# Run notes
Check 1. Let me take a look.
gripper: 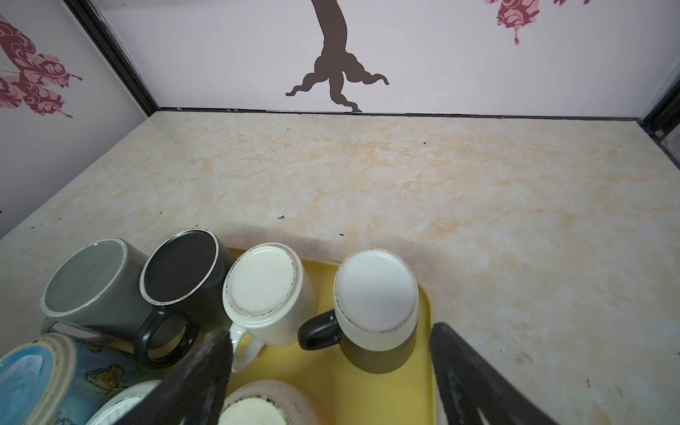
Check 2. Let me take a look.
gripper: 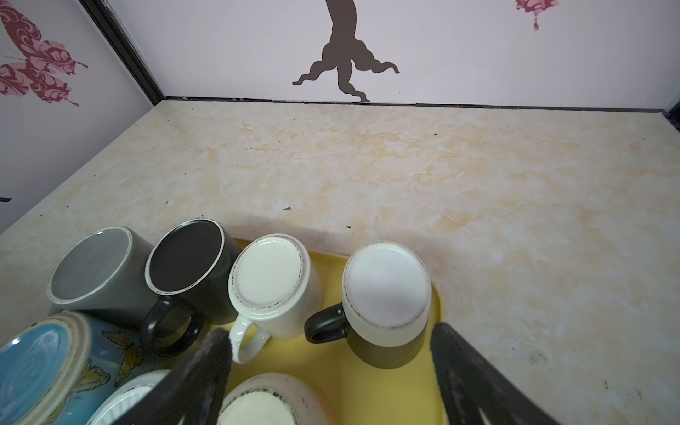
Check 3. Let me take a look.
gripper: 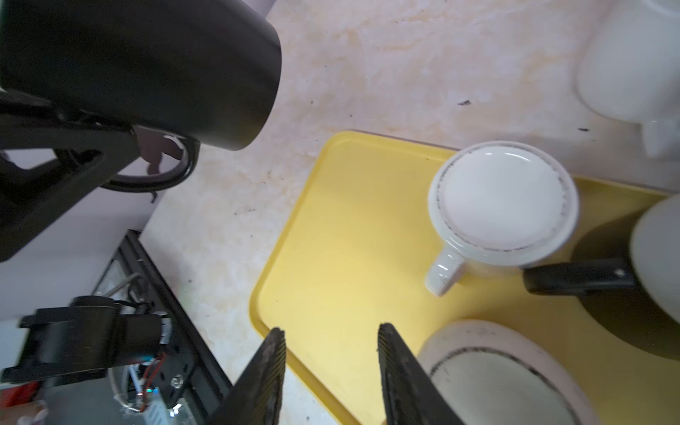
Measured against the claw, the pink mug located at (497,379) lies right.
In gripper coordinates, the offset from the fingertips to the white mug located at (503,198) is 0.115 metres to the right, 0.020 metres up and 0.075 metres forward.
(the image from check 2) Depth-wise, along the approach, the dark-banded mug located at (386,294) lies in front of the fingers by 0.069 metres.
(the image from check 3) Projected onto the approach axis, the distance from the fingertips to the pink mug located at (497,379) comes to 0.006 metres.
